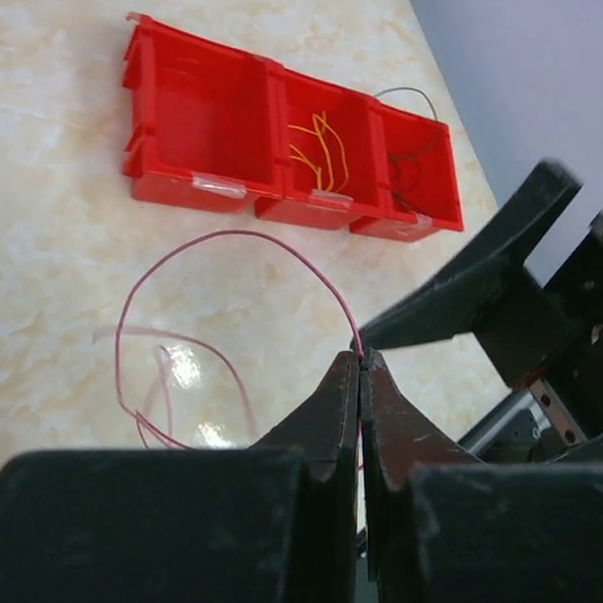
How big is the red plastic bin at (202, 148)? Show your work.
True span ≈ 16.3 cm
Edge pixels: (203, 39), (203, 208)
Span in the image = 208 − 39 = 169 px
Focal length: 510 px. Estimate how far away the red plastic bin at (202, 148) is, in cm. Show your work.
Distance from the camera = focal length × true span / span in the image = 510 × 16.3 / 169 = 49.2 cm
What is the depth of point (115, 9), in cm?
48.1
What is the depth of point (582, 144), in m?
0.741
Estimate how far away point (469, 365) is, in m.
0.671
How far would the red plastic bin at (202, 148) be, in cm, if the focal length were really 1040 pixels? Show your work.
Distance from the camera = focal length × true span / span in the image = 1040 × 16.3 / 169 = 100.3 cm
